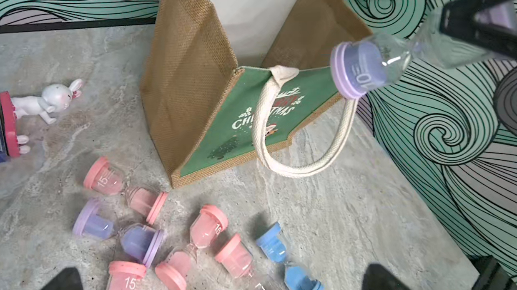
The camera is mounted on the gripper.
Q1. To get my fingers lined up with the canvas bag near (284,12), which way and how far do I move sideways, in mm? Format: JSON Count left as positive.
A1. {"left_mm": -103}

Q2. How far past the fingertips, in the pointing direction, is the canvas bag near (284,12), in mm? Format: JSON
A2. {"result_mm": 416}

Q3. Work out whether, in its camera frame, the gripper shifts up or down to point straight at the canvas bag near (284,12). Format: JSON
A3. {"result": "up"}

